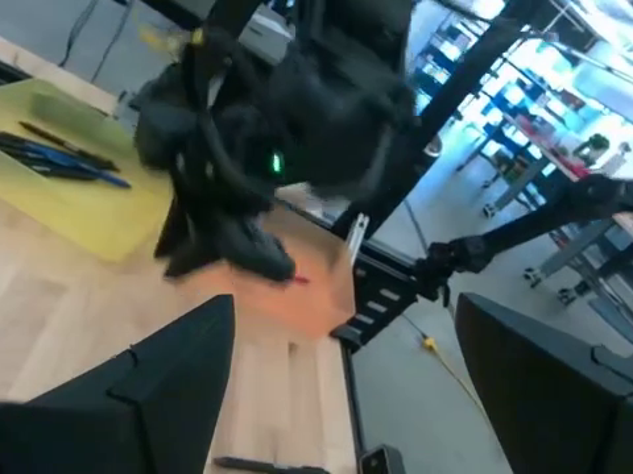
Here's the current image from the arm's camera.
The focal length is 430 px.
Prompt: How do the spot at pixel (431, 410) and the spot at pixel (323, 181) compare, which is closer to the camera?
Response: The spot at pixel (323, 181) is closer to the camera.

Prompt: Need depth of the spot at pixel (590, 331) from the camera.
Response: The depth is 399.0cm.

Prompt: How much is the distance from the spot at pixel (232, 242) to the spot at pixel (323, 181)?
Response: It's about 7.0cm.

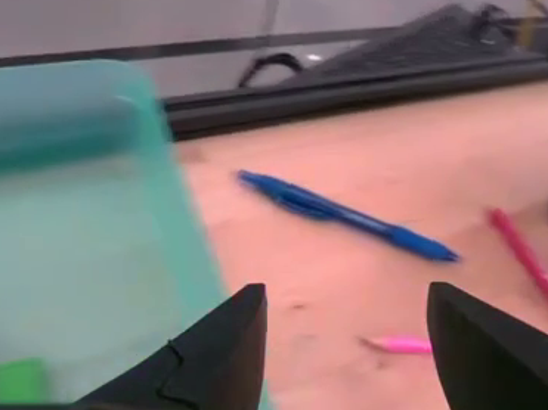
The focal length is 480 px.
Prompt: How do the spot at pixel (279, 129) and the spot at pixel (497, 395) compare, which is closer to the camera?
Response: The spot at pixel (497, 395) is closer to the camera.

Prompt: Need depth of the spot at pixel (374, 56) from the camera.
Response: The depth is 90.6cm.

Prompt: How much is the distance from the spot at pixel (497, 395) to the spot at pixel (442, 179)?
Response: It's about 27.1cm.

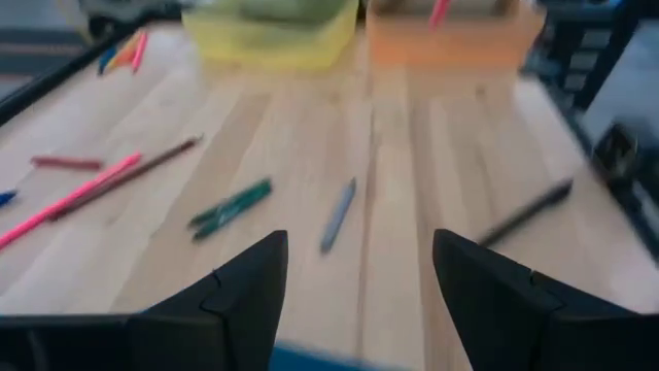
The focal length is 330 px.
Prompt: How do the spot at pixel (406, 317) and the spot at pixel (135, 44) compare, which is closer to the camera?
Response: The spot at pixel (406, 317) is closer to the camera.

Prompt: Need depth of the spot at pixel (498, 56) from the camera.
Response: The depth is 49.9cm.

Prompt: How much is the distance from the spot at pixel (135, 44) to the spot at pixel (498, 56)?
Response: It's about 63.0cm.

